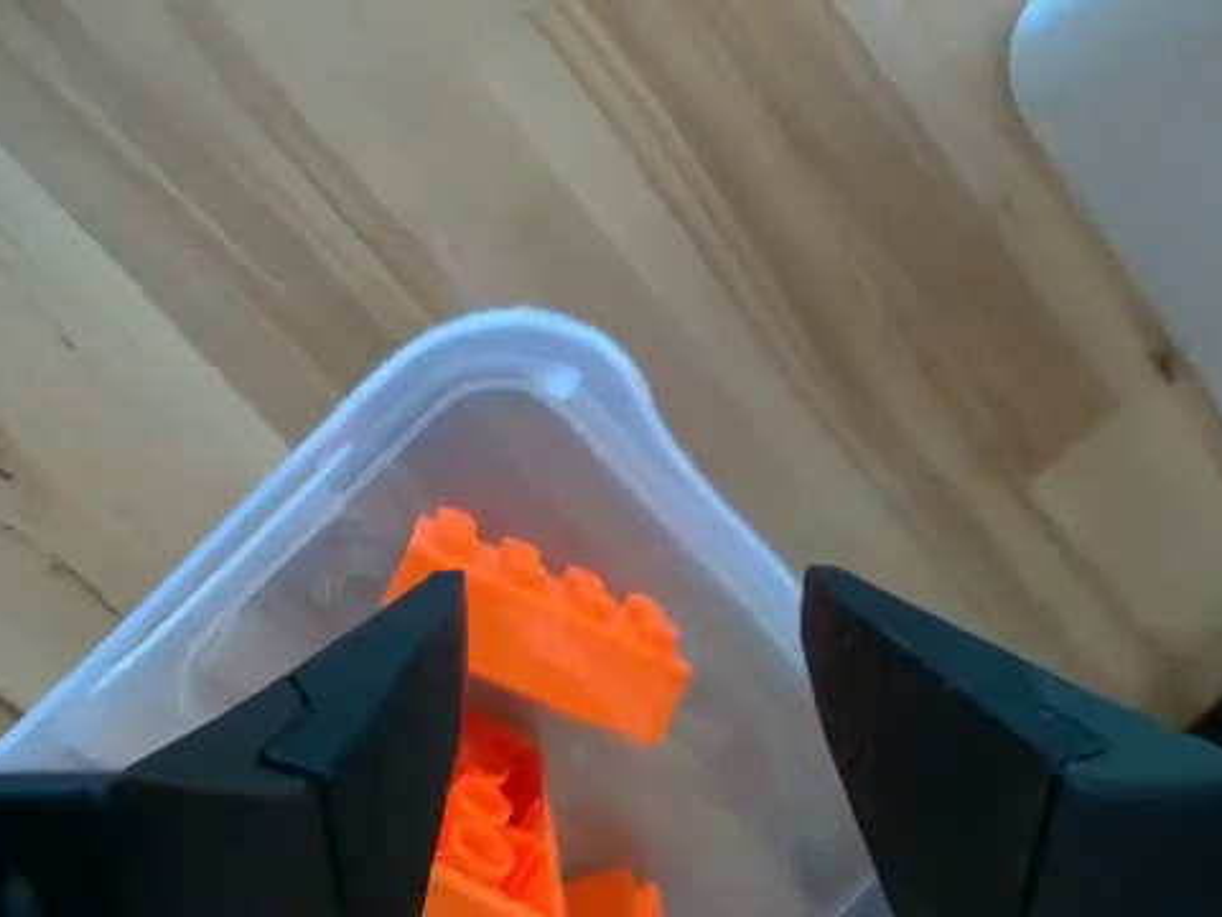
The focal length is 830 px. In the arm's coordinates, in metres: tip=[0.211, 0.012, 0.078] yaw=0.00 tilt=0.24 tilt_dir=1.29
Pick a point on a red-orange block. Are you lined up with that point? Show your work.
Red-orange block: at (576, 648)
Going straight down, the gripper lands at: (581, 486)
Offset right in the image ≈ -0.004 m
Offset up in the image ≈ -0.029 m
Image right, in the arm's axes = (cos(yaw), sin(yaw)) = (cos(0.00), sin(0.00)) = (1.000, 0.000)
Image up, in the arm's axes = (-sin(yaw), cos(yaw)) = (0.000, 1.000)
Move = offset right × image right + offset up × image up = -0.004 × (1.000, 0.000) + (-0.029) × (0.000, 1.000) = (-0.004, -0.029) m
Goal = tip + move = (0.211, 0.012) + (-0.004, -0.029) = (0.207, -0.017) m
Distance to move = √((-0.004)² + (-0.029)²) = 0.029 m
Lined up (within 0.02 m)? 0.029 ≥ 0.02, so no
